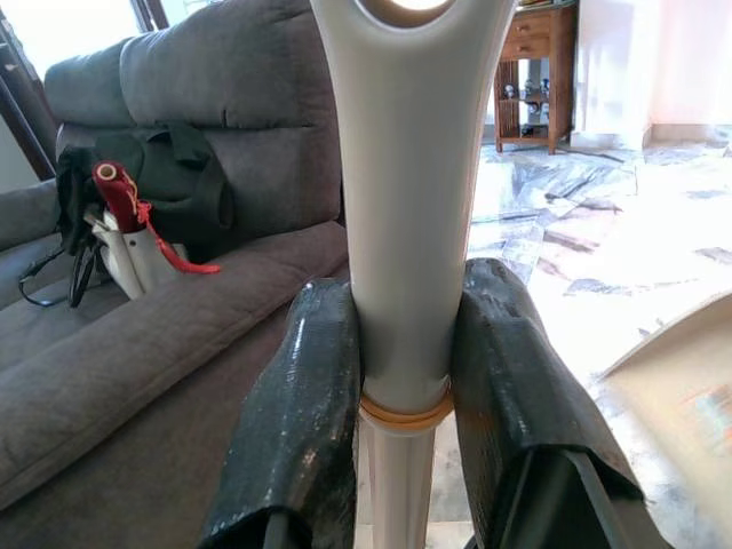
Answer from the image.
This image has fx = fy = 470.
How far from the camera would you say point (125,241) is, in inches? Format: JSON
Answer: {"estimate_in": 30.9}
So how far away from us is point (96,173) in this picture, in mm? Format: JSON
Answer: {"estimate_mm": 578}
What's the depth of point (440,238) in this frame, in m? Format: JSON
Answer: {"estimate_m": 0.074}
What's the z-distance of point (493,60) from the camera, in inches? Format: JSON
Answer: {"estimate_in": 2.6}
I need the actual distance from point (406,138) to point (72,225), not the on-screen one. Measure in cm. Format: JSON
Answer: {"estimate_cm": 102.2}
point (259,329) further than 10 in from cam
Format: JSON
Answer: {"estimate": true}
